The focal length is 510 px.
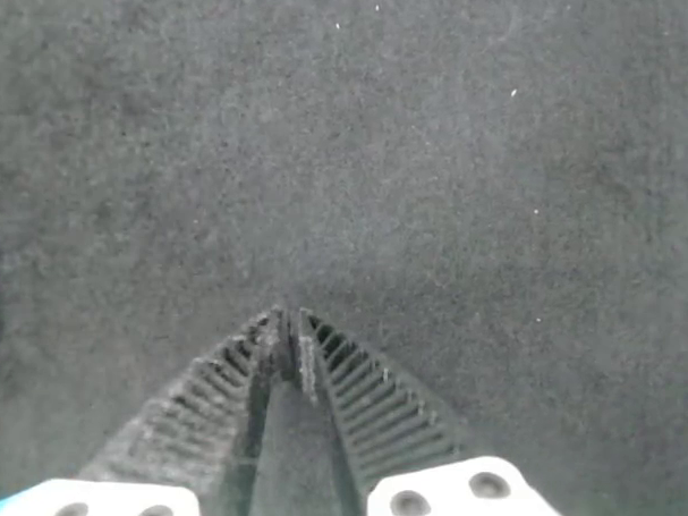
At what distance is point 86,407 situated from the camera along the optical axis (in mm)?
125

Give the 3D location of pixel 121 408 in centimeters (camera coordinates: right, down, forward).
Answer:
(-5.4, 3.7, 12.6)

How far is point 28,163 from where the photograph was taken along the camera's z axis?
0.124 meters

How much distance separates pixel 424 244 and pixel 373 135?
0.030 meters

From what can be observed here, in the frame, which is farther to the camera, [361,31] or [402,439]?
[361,31]

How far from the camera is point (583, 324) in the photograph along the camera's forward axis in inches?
5.30

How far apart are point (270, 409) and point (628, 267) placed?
9.8 cm

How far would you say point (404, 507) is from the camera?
7.7 centimetres

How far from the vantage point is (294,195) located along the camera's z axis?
12.8 centimetres

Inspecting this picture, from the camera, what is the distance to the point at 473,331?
0.435 ft

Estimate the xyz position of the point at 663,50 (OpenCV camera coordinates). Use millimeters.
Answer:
(83, -54, 135)

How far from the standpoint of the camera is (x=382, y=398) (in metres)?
0.098

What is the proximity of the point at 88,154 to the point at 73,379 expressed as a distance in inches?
2.16

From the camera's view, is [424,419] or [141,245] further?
[141,245]

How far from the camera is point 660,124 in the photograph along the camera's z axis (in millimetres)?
135

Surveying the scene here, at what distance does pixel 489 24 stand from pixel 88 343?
127 millimetres

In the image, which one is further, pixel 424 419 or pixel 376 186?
pixel 376 186

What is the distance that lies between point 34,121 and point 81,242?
0.102 ft

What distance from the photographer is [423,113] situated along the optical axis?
13.1 centimetres

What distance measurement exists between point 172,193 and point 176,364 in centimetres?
4.2

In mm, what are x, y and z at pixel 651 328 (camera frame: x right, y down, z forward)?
(80, 18, 136)
